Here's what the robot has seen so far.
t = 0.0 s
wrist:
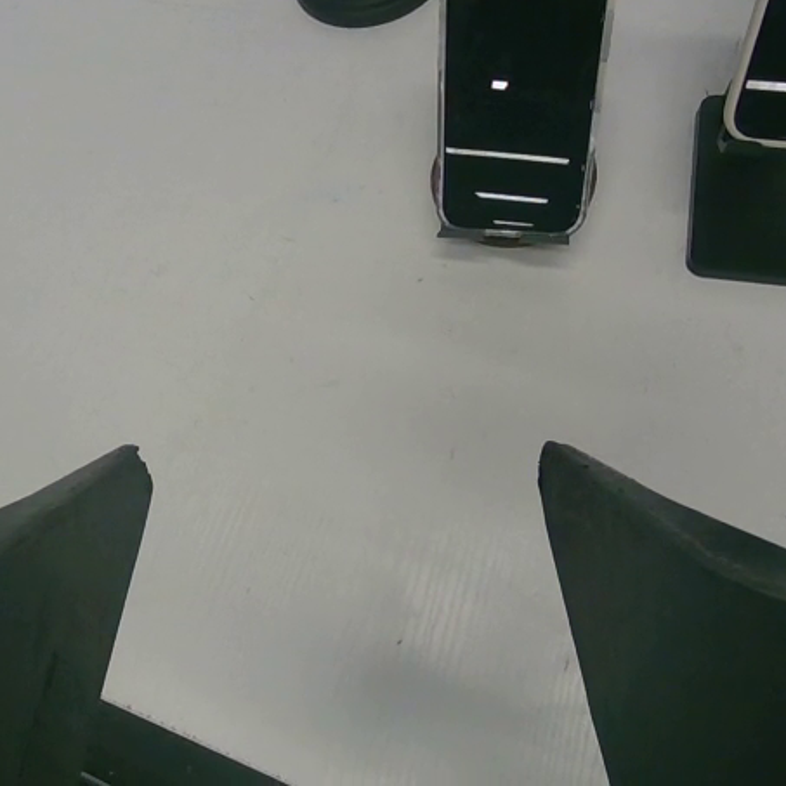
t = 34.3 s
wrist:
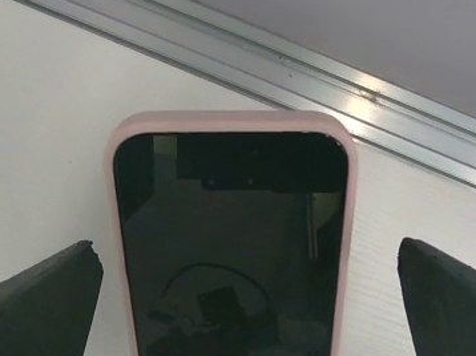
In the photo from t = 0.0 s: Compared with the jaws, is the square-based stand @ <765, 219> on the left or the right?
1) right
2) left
1
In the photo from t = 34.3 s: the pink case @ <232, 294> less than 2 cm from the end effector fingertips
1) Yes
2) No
2
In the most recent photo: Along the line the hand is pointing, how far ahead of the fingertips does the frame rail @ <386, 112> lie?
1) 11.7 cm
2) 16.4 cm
2
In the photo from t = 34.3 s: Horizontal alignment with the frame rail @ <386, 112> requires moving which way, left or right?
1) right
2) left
1
